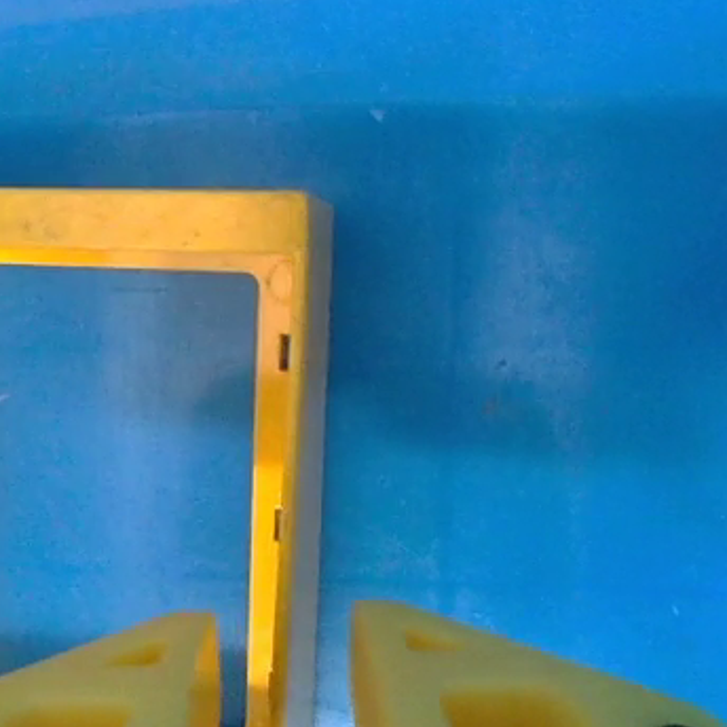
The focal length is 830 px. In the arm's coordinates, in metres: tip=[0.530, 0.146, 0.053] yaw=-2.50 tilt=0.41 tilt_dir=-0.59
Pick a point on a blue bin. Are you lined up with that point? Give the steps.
Blue bin: pixel (605, 81)
Going straight down, the gripper lands at: (303, 577)
Gap right in the image ≈ 0.038 m
Gap up in the image ≈ 0.065 m
Image right, in the arm's axes = (cos(yaw), sin(yaw)) = (cos(-2.50), sin(-2.50)) = (-0.801, -0.598)
Image up, in the arm's axes = (-sin(yaw), cos(yaw)) = (0.598, -0.801)
Move = gap right * image right + gap up * image up = 0.038 * (-0.801, -0.598) + 0.065 * (0.598, -0.801) = (0.008, -0.075) m
Target = tip + move = (0.530, 0.146) + (0.008, -0.075) = (0.538, 0.071) m
Length of the move = sqrt(0.008^2 + (-0.075)^2) = 0.075 m
Lined up (within 0.02 m)? 0.075 >= 0.02, so no
